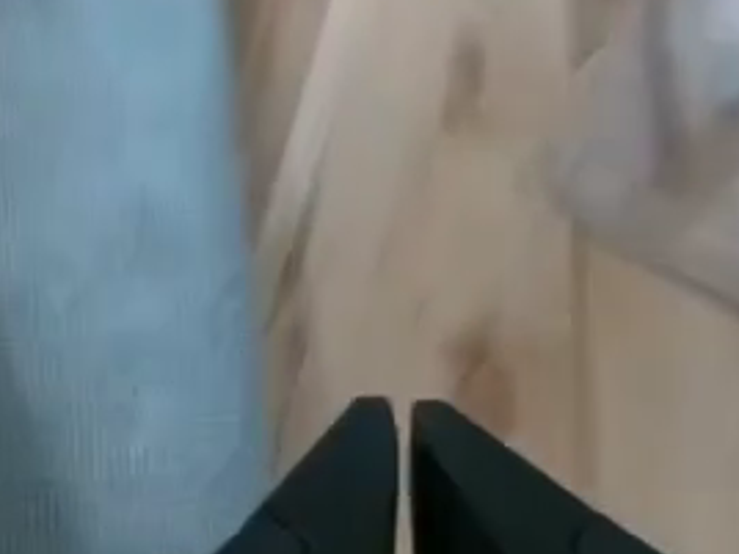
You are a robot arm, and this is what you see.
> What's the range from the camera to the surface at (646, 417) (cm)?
Its depth is about 23.4 centimeters.
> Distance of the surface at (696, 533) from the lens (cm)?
21.8 centimeters, roughly.
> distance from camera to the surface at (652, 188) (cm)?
Roughly 29.2 centimeters.
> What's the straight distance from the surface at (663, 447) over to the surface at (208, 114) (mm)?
Just about 151 millimeters.
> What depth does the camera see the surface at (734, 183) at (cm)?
30.9 centimeters, roughly.
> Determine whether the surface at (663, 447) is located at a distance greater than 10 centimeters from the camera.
yes
